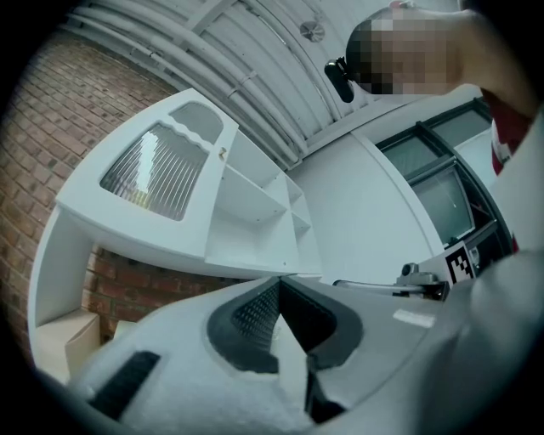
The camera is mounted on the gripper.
Input: Find the real distance, not the image one, between the surface at [281, 198] and the door @ [161, 166]. Answer in centimeters. Just the number.
Output: 59.8
